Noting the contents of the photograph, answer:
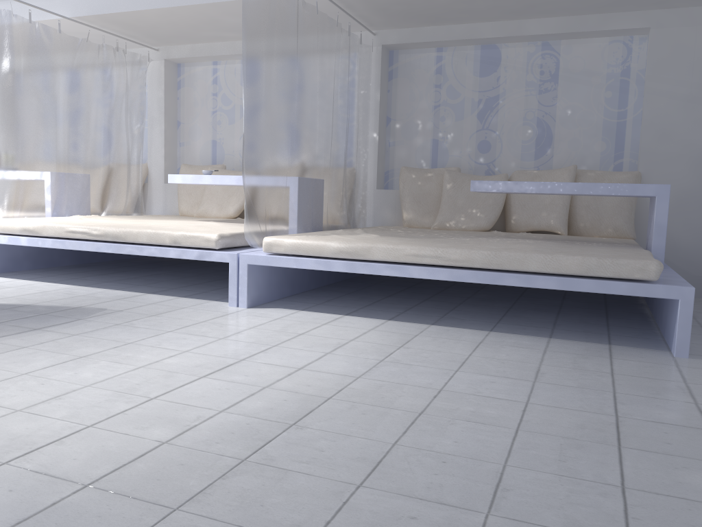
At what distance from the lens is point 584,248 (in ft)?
10.2

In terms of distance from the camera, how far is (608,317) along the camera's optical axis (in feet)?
11.3

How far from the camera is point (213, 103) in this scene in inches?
232

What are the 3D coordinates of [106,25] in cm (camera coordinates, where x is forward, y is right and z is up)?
(512, -206, 201)

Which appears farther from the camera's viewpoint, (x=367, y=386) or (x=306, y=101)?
(x=306, y=101)

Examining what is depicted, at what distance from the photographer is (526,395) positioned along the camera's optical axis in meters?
1.99

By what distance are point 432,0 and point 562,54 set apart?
3.88ft

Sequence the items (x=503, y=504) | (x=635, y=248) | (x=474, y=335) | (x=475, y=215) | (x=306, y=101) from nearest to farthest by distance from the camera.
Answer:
(x=503, y=504), (x=474, y=335), (x=635, y=248), (x=306, y=101), (x=475, y=215)

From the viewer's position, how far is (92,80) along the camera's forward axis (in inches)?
201

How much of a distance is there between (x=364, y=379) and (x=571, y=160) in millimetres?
3338

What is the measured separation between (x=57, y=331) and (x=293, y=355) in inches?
42.7

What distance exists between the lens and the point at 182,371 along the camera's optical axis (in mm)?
2124

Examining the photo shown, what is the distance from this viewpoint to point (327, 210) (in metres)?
4.41

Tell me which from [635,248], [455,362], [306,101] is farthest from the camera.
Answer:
[306,101]

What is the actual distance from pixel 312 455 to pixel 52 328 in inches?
69.4

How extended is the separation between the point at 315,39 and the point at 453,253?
1929mm

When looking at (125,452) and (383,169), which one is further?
(383,169)

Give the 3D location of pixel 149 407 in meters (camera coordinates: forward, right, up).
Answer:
(1.76, -0.58, -0.42)

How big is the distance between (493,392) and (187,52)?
15.9ft

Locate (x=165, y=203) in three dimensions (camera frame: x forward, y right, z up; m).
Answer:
(5.96, -1.82, 0.59)

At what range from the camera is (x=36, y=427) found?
1588 millimetres

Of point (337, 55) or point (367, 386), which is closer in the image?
point (367, 386)

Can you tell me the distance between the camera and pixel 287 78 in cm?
373
